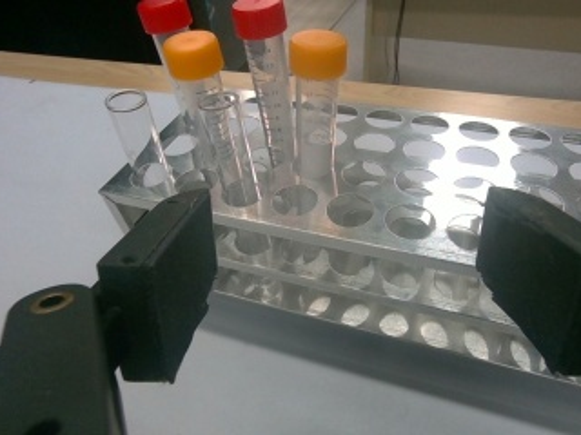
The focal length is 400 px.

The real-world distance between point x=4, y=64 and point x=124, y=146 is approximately 52.4cm.
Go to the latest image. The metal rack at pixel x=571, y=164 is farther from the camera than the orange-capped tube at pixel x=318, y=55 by 2.8cm.
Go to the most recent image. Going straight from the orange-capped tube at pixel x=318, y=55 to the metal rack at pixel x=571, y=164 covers 12.1cm.
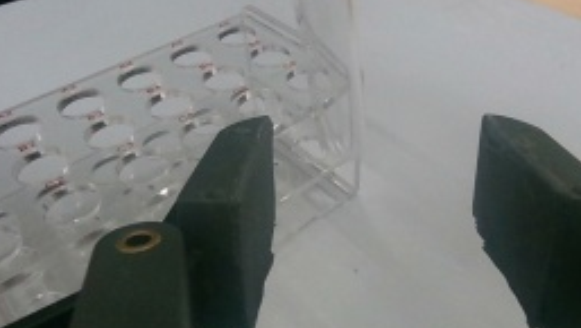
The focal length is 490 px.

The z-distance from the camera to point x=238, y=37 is 22.3cm.
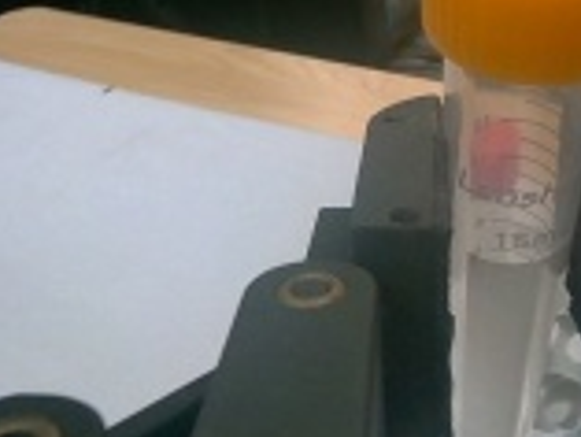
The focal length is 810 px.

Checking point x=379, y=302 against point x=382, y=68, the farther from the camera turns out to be point x=382, y=68.
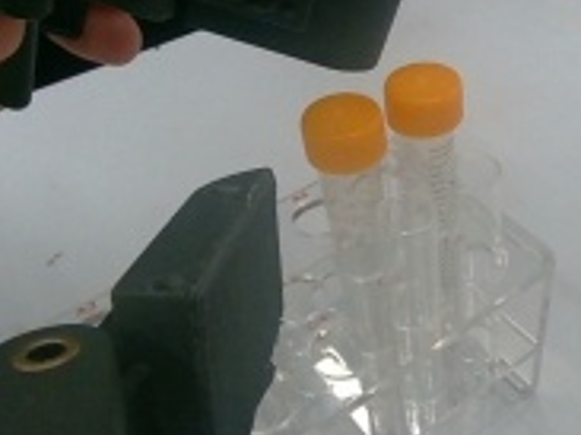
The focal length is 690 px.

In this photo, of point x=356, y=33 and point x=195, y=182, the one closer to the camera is point x=356, y=33.
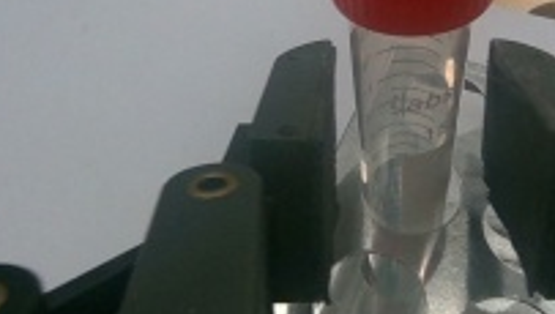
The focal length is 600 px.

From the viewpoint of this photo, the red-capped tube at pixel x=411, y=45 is 6.2cm away.
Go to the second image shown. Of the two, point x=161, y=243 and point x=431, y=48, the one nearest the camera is point x=161, y=243.
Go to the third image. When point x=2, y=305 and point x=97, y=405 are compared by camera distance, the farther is point x=2, y=305.
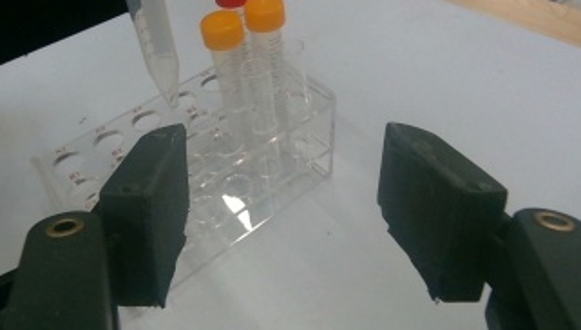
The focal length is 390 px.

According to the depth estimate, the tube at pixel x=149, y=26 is 16.2cm from the camera.
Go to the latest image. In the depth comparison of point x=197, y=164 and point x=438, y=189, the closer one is point x=438, y=189.
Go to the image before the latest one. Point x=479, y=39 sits 23.4cm from the camera.
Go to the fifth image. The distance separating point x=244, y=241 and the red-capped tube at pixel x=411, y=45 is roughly 2.7cm.
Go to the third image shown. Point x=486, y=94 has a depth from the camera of 6.6cm.
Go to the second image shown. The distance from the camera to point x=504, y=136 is 8.9cm.
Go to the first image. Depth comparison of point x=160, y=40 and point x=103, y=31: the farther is point x=103, y=31.
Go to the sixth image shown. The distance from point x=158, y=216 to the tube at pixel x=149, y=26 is 11.5cm.
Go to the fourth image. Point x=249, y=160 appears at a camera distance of 36.5cm.
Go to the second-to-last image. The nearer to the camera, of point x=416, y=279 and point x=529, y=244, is point x=529, y=244.
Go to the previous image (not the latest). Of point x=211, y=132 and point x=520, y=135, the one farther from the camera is point x=211, y=132.
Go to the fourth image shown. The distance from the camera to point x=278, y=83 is 41.6cm.
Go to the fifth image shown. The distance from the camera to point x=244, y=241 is 6.4cm.
